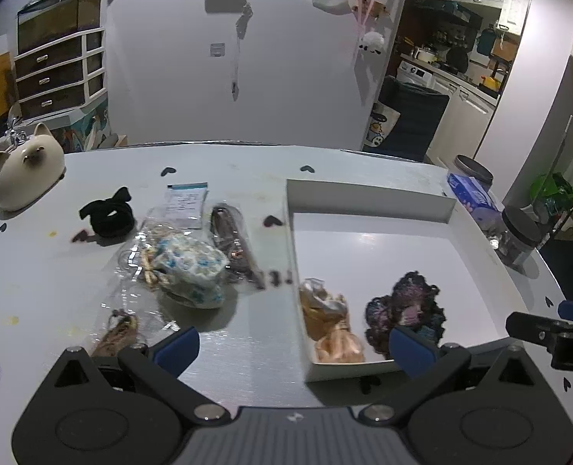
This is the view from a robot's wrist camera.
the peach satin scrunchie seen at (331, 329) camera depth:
11 in
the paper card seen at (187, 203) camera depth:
16 in
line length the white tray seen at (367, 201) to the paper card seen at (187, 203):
11 in
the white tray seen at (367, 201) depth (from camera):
17 in
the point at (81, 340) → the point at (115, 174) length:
13 in
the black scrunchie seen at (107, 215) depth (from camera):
13 in
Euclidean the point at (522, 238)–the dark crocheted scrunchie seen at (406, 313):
13 in
